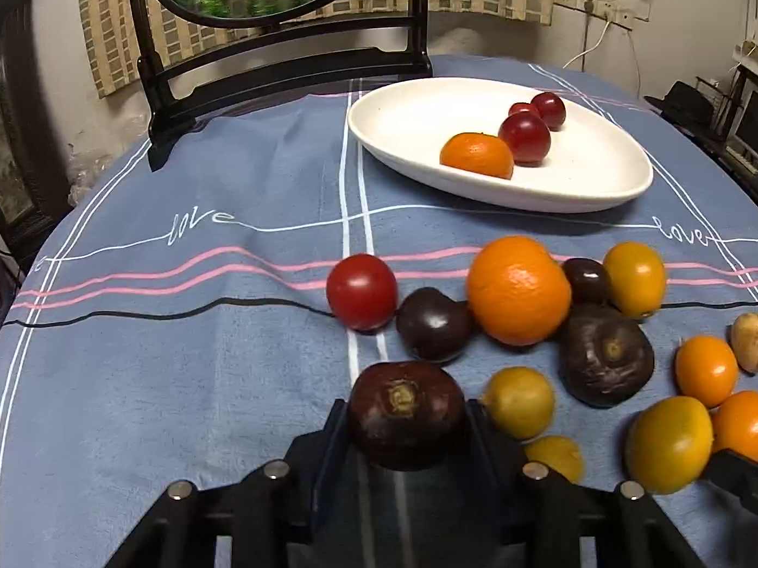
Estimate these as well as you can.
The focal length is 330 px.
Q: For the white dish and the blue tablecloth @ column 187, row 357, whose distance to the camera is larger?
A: the white dish
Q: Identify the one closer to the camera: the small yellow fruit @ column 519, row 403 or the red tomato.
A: the small yellow fruit
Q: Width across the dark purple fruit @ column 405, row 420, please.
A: about 0.039 m
